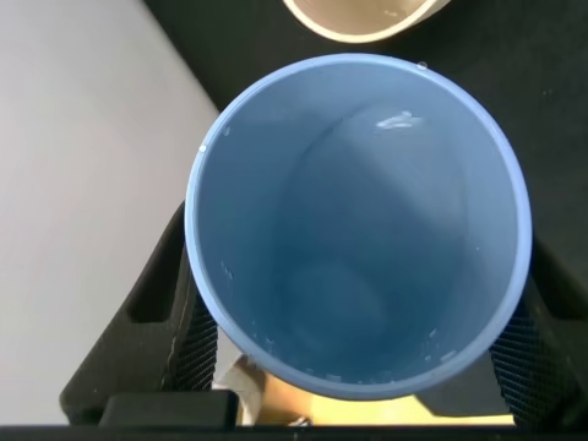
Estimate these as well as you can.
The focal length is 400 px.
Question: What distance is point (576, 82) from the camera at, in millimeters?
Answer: about 208 mm

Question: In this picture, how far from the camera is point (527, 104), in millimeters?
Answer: about 223 mm

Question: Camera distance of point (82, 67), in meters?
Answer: about 0.285 m

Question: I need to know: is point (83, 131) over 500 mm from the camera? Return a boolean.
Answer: false

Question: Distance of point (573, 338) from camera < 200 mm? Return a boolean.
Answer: true

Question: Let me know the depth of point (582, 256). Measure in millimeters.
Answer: about 243 mm

